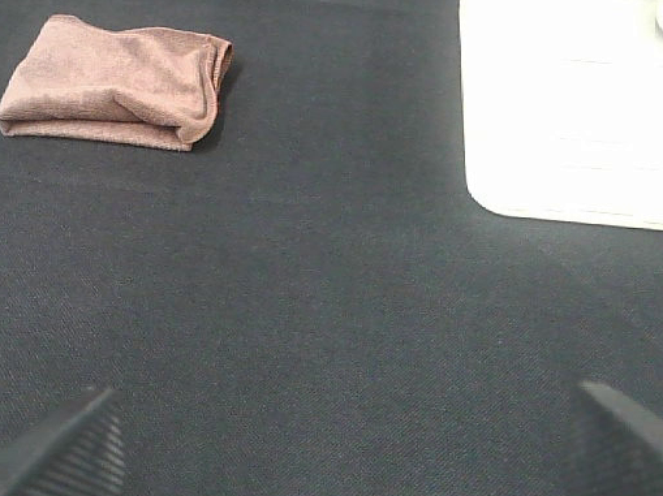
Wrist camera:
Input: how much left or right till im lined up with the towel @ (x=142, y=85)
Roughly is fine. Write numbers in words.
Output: Left fourteen centimetres.
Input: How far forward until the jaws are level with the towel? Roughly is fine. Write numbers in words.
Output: Forty-one centimetres.
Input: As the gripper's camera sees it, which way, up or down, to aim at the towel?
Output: Up.
